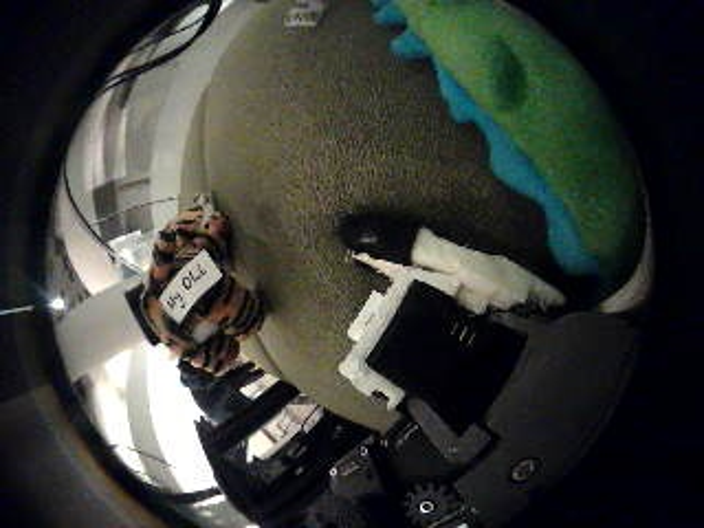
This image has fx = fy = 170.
| the point at (249, 298) distance from viewpoint | 0.112m |
| the point at (359, 181) distance from viewpoint | 0.063m |
| the point at (344, 159) distance from viewpoint | 0.063m |
| the point at (408, 117) distance from viewpoint | 0.045m |
| the point at (322, 192) distance from viewpoint | 0.073m |
| the point at (245, 291) distance from viewpoint | 0.111m |
